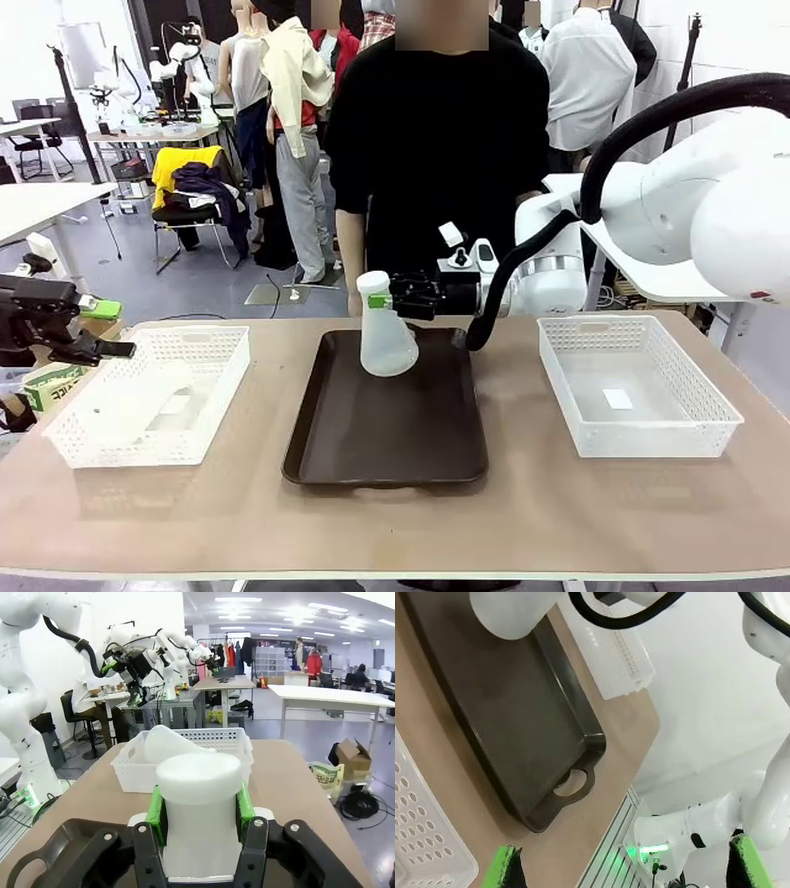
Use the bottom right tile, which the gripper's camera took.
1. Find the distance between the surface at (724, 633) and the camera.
149.0 cm
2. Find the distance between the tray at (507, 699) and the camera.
49.5 cm
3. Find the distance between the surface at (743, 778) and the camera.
169.6 cm
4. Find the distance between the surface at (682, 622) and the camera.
152.4 cm
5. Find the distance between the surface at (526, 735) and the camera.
51.0 cm
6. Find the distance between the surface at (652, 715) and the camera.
104.3 cm
